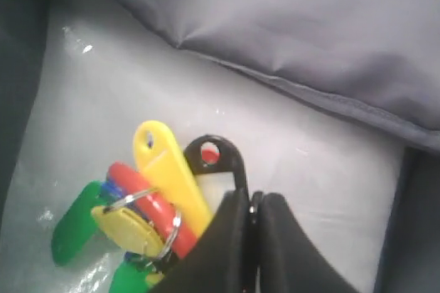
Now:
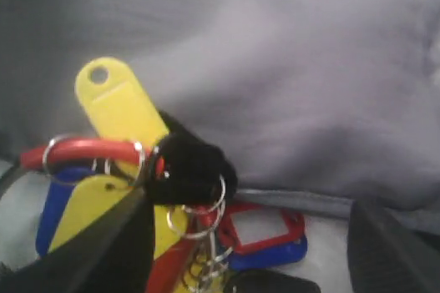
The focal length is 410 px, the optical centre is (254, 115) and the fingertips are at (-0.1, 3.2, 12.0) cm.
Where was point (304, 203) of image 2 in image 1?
[351, 110]
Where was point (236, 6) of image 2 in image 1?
out of view
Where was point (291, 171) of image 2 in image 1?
[349, 81]
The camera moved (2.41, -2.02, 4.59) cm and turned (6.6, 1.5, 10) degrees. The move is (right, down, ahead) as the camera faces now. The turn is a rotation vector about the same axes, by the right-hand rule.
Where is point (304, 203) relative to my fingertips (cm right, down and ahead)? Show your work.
In image 1: (351, 110)
Lens distortion: small
Corrected for the turn = (351, 110) rotated by (-6.6, -1.5, -10) degrees = (342, 141)
Shift in y = 141 - 203 = -62 px
Pixels from centre = 141 - 115 = 26 px
Depth = (focal length * move down - pixels from centre * move ahead) / shift = (410 * (-2.02) - 26 * 4.59) / (-62) = (-828.2 - 119.34) / (-62) = -947.54 / (-62) = 15.3 cm
Right of the camera = (x - centre x) * depth / focal length = (304 - 254) * 15.3 / 410 = 1.9 cm
Down from the camera = (y - centre y) * depth / focal length = (203 - 115) * 15.3 / 410 = 3.3 cm
From the fingertips = (right, down, depth) - fingertips = (1.9, 3.3, 15.3) - (-0.1, 3.2, 12.0) = (2.0, 0.1, 3.3) cm
Would closing now pinch that exact spot? no
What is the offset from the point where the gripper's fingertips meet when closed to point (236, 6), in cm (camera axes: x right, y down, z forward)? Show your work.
In image 1: out of view, so can't triangulate
Estimated depth ~ 18.8 cm
Right of the camera = (x - centre x) * depth / focal length = (236 - 254) * 18.8 / 410 = -0.8 cm
Down from the camera = (y - centre y) * depth / focal length = (6 - 115) * 18.8 / 410 = -5.0 cm
From the fingertips = (right, down, depth) - fingertips = (-0.8, -5.0, 18.8) - (-0.1, 3.2, 12.0) = (-0.7, -8.2, 6.8) cm
Would closing now pinch that exact spot? no
